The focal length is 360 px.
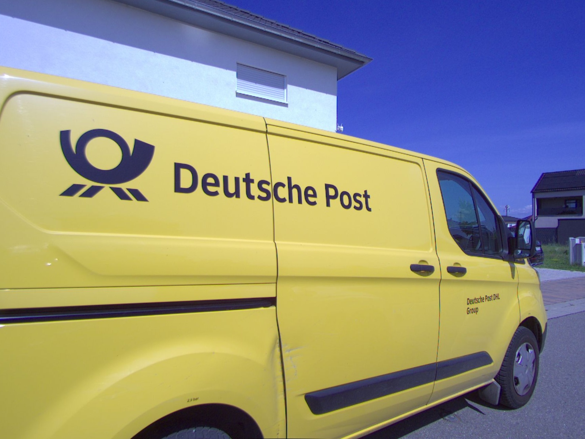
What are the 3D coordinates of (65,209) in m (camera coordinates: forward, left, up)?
(1.32, 0.84, 0.04)

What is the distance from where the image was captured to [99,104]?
5.67 ft

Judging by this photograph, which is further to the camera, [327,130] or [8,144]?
[327,130]

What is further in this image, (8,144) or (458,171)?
(458,171)

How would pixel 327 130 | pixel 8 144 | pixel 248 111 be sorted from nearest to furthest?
pixel 8 144 < pixel 248 111 < pixel 327 130

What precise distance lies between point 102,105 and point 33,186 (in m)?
0.47

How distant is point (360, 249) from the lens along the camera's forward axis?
1963 mm

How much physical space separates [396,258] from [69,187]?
168cm

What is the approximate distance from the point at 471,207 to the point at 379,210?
1.00 meters

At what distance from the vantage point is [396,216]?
221cm

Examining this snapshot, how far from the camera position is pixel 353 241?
6.42 ft

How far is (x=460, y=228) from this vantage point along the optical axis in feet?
8.31

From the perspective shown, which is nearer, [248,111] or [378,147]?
[248,111]

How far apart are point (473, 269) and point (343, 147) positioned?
136 centimetres

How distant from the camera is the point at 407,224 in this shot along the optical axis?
2.27m

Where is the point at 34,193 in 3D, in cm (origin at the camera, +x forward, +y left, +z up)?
(130, 95, 9)

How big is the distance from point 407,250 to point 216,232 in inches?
50.6

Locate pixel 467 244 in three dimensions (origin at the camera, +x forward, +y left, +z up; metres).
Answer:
(3.01, -1.45, -0.20)

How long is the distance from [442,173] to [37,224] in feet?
7.30

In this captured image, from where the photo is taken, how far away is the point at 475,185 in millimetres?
2858

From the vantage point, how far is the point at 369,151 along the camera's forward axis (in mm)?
2164

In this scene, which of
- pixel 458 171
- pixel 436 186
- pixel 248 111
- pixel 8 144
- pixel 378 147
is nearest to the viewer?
pixel 8 144

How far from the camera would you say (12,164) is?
1282 millimetres
